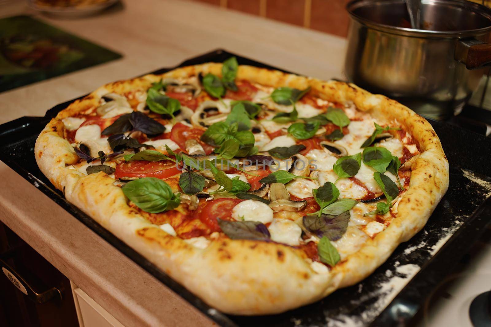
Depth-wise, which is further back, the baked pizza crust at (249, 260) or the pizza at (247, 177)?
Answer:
The pizza
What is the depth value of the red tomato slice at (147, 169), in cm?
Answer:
59.8 centimeters
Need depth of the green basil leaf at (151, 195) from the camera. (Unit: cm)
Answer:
53.5 centimeters
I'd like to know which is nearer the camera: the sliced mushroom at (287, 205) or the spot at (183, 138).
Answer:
The sliced mushroom at (287, 205)
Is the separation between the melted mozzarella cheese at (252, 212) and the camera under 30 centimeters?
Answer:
No
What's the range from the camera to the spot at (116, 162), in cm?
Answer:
62.2 centimeters
